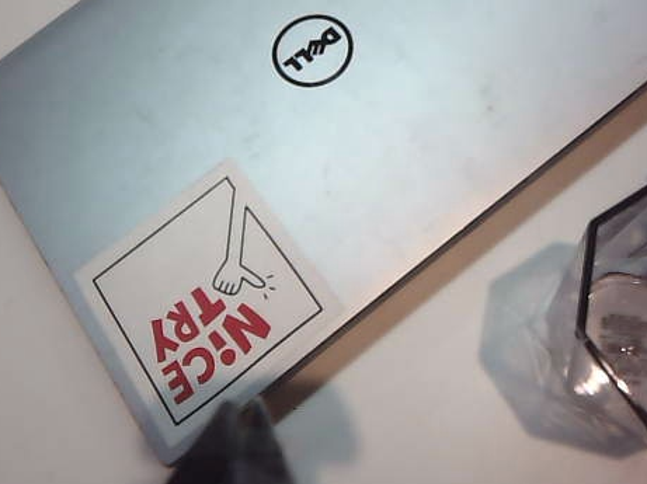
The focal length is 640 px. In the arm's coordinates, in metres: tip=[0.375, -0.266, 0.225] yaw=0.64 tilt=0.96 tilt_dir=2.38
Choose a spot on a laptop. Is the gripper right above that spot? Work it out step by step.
Laptop: pixel (263, 122)
Spot straight below the gripper: (387, 452)
Gap right in the picture ≈ -0.051 m
Gap up in the picture ≈ 0.141 m
Picture right, in the arm's axes = (cos(yaw), sin(yaw)) = (cos(0.64), sin(0.64)) = (0.802, 0.597)
Picture up, in the arm's axes = (-sin(yaw), cos(yaw)) = (-0.597, 0.802)
Move = gap right × picture right + gap up × picture up = -0.051 × (0.802, 0.597) + 0.141 × (-0.597, 0.802) = (-0.125, 0.083) m
Goal = tip + move = (0.375, -0.266) + (-0.125, 0.083) = (0.250, -0.183) m
Distance to move = √((-0.125)² + 0.083²) = 0.150 m
Lined up (within 0.02 m)? 0.150 ≥ 0.02, so no
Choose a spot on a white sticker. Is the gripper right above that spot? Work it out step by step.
White sticker: pixel (207, 300)
Spot straight below the gripper: (387, 452)
Gap right in the picture ≈ -0.074 m
Gap up in the picture ≈ 0.059 m
Picture right, in the arm's axes = (cos(yaw), sin(yaw)) = (cos(0.64), sin(0.64)) = (0.802, 0.597)
Picture up, in the arm's axes = (-sin(yaw), cos(yaw)) = (-0.597, 0.802)
Move = gap right × picture right + gap up × picture up = -0.074 × (0.802, 0.597) + 0.059 × (-0.597, 0.802) = (-0.095, 0.003) m
Goal = tip + move = (0.375, -0.266) + (-0.095, 0.003) = (0.280, -0.263) m
Distance to move = √((-0.095)² + 0.003²) = 0.095 m
Lined up (within 0.02 m)? 0.095 ≥ 0.02, so no
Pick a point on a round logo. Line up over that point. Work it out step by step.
Round logo: pixel (313, 48)
Spot straight below the gripper: (387, 452)
Gap right in the picture ≈ -0.026 m
Gap up in the picture ≈ 0.179 m
Picture right, in the arm's axes = (cos(yaw), sin(yaw)) = (cos(0.64), sin(0.64)) = (0.802, 0.597)
Picture up, in the arm's axes = (-sin(yaw), cos(yaw)) = (-0.597, 0.802)
Move = gap right × picture right + gap up × picture up = -0.026 × (0.802, 0.597) + 0.179 × (-0.597, 0.802) = (-0.128, 0.128) m
Goal = tip + move = (0.375, -0.266) + (-0.128, 0.128) = (0.247, -0.138) m
Distance to move = √((-0.128)² + 0.128²) = 0.181 m
Lined up before the move (within 0.02 m)? 0.181 ≥ 0.02, so no
